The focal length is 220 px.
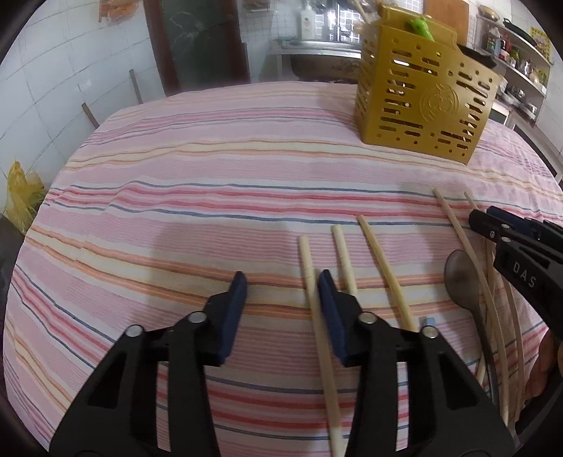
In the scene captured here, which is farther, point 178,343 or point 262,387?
point 262,387

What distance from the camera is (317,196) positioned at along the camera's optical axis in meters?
0.158

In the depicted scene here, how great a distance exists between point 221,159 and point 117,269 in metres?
0.131

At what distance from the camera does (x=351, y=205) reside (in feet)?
0.501

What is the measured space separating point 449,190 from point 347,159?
10.5cm

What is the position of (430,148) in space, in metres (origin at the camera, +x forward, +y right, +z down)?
(0.191, 0.166, -0.085)

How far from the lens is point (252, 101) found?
0.268 metres

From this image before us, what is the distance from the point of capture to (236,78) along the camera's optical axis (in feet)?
4.015

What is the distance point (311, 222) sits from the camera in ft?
0.477

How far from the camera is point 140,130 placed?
0.247m

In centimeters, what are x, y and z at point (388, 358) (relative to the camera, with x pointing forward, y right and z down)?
(5.4, 3.4, 4.3)

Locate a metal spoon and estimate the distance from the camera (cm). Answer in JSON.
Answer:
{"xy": [462, 278], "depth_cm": 10.6}

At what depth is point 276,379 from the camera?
0.292 feet

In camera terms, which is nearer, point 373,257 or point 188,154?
point 373,257

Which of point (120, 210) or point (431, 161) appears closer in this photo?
point (120, 210)

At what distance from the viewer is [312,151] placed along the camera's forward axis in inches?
7.54

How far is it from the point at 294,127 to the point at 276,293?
17.6 cm

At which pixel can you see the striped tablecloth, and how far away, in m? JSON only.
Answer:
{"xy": [218, 169], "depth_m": 0.180}

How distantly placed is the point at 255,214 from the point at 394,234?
0.098m
